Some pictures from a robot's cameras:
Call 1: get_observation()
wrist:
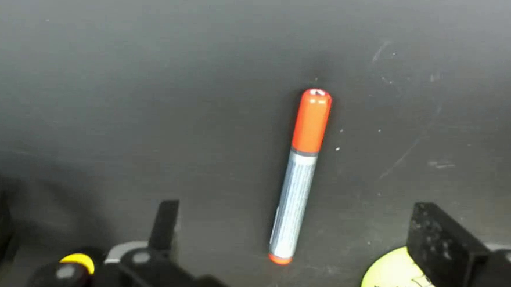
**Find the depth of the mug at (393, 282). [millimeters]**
302 mm.

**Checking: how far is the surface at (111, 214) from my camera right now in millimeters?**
310 mm.

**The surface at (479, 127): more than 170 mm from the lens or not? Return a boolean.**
True

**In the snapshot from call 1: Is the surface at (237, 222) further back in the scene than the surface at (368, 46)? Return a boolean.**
True

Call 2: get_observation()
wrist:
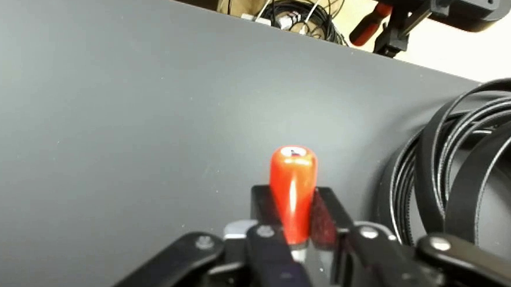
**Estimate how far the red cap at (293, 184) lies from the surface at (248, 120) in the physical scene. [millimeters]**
223 mm.

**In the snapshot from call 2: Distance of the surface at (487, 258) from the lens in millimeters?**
118 mm.

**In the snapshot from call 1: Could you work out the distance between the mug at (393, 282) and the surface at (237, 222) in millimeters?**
118 mm.

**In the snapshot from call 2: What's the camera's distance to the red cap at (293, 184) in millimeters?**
162 mm.

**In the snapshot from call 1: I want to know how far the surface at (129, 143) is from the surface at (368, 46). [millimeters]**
165 mm.

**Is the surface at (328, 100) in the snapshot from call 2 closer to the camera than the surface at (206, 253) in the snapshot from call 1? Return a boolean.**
False

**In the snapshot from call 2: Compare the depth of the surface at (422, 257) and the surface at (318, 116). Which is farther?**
The surface at (318, 116).

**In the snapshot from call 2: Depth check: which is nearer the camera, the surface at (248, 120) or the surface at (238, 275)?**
The surface at (238, 275).

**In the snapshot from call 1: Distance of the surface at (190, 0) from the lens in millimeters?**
248 mm.

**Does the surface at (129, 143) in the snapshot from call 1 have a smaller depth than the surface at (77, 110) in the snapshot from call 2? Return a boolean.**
True

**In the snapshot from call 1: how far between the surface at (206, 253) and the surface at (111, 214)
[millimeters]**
79 mm.

